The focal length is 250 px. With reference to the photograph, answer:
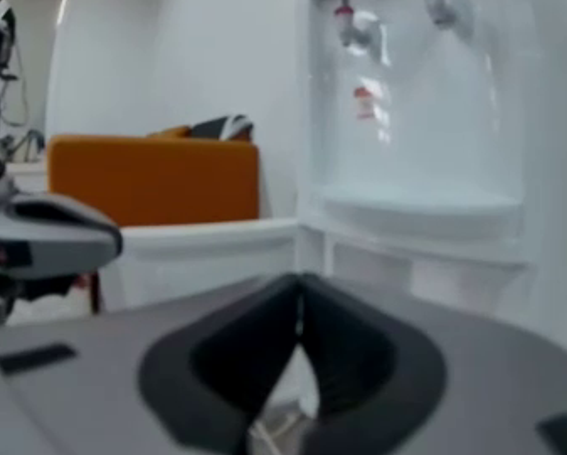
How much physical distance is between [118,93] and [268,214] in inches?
100.22

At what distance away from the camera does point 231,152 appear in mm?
852

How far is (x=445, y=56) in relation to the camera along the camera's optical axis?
195mm

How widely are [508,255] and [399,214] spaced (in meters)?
0.11

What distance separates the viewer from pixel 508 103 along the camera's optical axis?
0.16 meters

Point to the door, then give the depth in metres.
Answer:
[211,241], 0.349 metres

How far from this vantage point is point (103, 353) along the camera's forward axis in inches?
2.12

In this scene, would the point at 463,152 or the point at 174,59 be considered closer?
the point at 463,152

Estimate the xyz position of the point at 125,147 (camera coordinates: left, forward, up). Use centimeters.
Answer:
(46.0, 63.9, 20.4)

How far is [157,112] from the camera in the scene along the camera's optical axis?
212.2 centimetres

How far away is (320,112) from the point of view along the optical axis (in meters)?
0.31

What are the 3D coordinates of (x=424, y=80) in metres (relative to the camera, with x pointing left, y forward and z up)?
(-0.158, 0.219, 0.153)

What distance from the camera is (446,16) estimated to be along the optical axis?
0.17m

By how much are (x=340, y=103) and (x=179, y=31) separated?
2033mm

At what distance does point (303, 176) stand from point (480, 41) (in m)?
0.27

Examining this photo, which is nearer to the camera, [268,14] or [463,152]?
[463,152]

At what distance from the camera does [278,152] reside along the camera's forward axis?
838 mm

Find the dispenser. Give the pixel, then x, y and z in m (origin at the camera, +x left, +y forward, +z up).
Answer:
(411, 66), at (-0.147, 0.224, 0.175)

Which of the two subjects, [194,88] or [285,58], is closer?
[285,58]
